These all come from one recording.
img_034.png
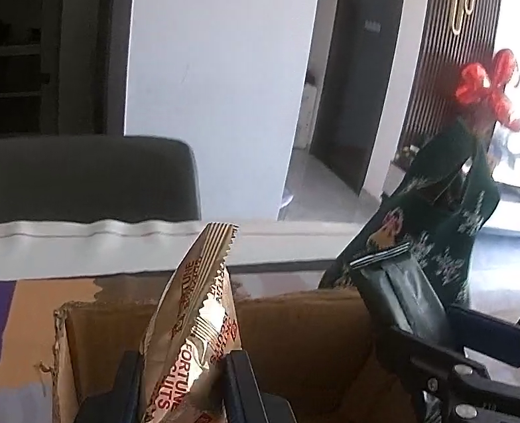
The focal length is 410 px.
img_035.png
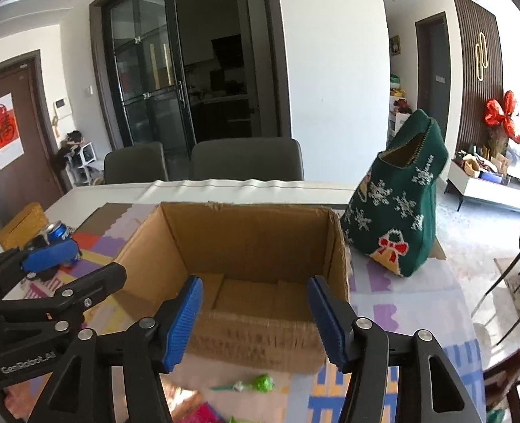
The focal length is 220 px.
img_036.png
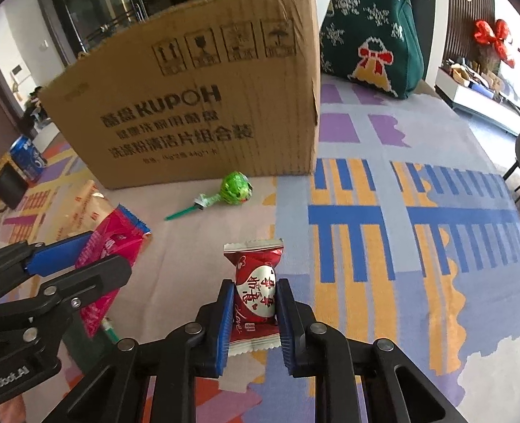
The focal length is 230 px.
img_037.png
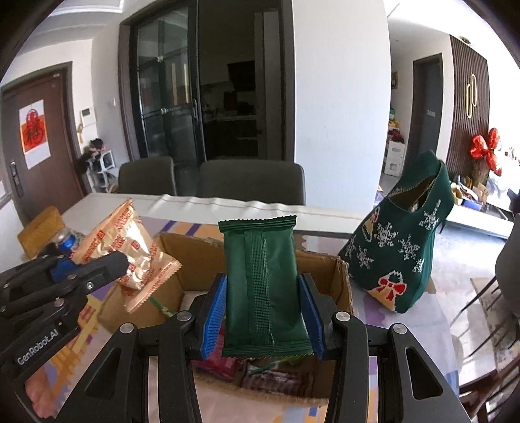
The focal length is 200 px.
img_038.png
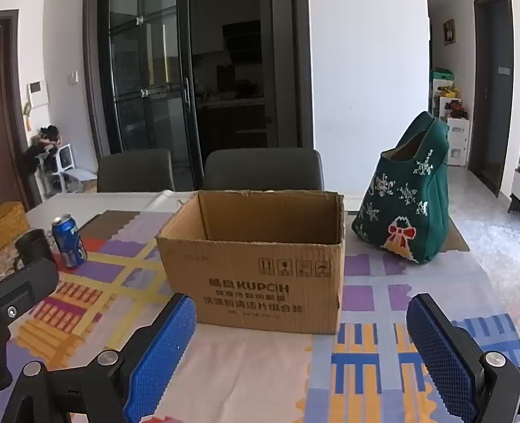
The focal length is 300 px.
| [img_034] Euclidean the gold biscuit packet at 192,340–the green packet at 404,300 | 4.1 in |
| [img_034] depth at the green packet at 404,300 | 6.6 in |
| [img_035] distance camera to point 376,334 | 2.6 in |
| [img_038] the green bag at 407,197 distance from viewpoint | 18.0 in |
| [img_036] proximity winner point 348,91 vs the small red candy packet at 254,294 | The small red candy packet at 254,294 |
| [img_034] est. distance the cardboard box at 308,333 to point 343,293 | 1.4 in |
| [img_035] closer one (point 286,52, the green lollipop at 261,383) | The green lollipop at 261,383 |
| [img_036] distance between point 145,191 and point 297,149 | 6.1 in |
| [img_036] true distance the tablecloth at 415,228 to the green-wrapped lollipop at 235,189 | 5.8 in |
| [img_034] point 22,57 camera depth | 100.9 in |
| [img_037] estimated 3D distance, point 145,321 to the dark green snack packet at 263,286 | 8.0 in |
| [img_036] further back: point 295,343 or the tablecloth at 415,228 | The tablecloth at 415,228 |
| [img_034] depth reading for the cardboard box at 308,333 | 10.4 in |
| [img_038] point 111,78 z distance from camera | 70.1 in |
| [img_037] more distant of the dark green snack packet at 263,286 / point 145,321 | Point 145,321 |
